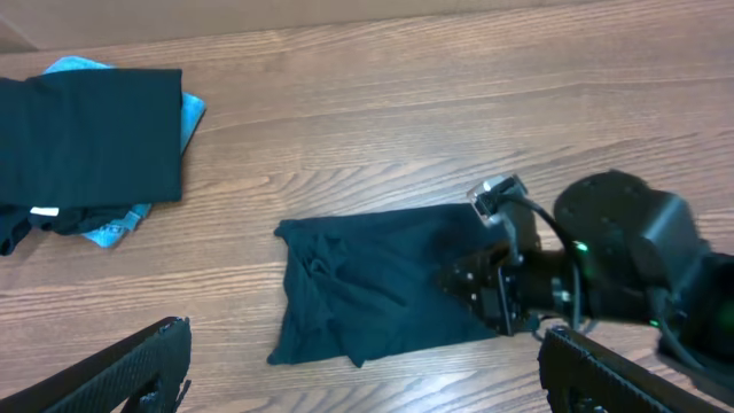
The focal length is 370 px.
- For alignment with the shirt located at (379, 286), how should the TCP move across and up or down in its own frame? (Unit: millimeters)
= 13 to the right and 227 down
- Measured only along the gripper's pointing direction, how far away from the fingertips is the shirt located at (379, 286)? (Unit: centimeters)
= 31.3
